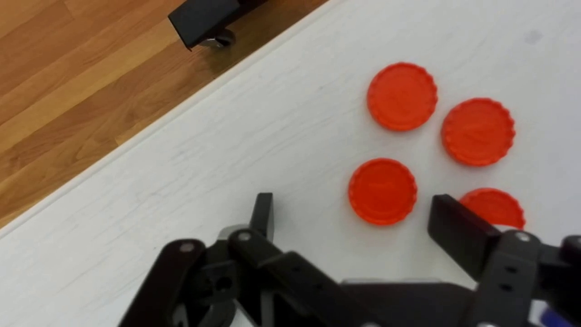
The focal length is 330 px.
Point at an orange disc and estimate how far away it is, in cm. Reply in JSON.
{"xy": [479, 123], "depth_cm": 15.3}
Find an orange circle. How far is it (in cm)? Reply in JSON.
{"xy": [382, 183], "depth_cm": 15.6}
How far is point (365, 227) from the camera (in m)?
0.16
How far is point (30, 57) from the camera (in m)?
0.81
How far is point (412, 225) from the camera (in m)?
0.16
